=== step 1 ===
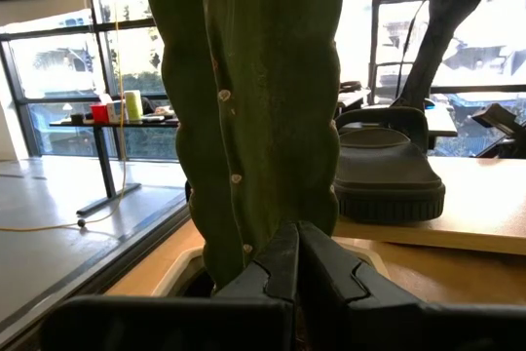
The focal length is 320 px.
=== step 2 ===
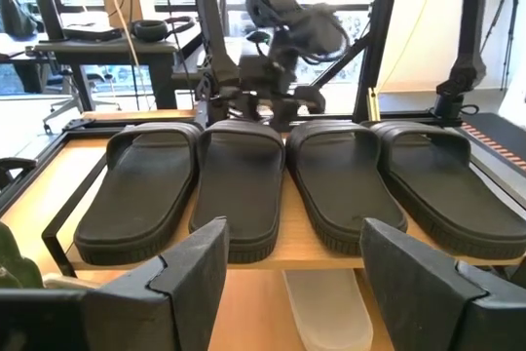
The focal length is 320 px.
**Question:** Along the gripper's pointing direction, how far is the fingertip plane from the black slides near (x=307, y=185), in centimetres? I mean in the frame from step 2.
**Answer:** 19.2

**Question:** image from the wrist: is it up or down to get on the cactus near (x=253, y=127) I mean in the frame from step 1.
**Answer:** up

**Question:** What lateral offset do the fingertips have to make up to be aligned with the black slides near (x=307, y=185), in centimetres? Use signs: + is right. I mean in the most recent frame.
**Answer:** 3.4

